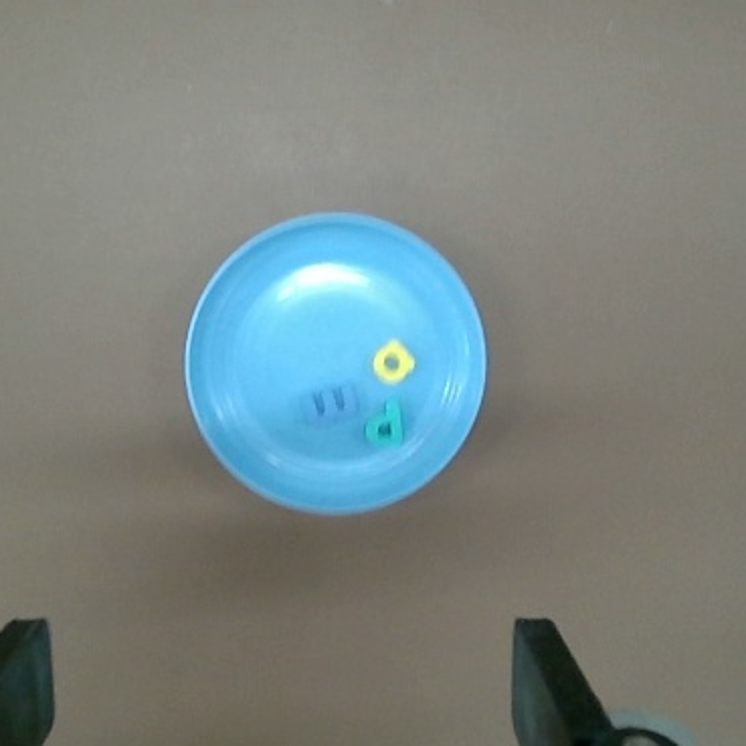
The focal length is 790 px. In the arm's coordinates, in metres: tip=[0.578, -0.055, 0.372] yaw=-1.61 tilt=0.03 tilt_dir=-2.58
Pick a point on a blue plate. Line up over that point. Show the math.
Blue plate: pixel (334, 356)
Spot straight below the gripper: (309, 370)
Gap right in the image ≈ 0.018 m
Gap up in the image ≈ 0.009 m
Image right, in the arm's axes = (cos(yaw), sin(yaw)) = (cos(-1.61), sin(-1.61)) = (-0.039, -0.999)
Image up, in the arm's axes = (-sin(yaw), cos(yaw)) = (0.999, -0.039)
Move = gap right * image right + gap up * image up = 0.018 * (-0.039, -0.999) + 0.009 * (0.999, -0.039) = (0.008, -0.018) m
New position = tip + move = (0.578, -0.055) + (0.008, -0.018) = (0.586, -0.073) m
Distance to move = sqrt(0.008^2 + (-0.018)^2) = 0.01970 m
Lined up before moving (within 0.02 m)? 0.01970 < 0.02, so yes
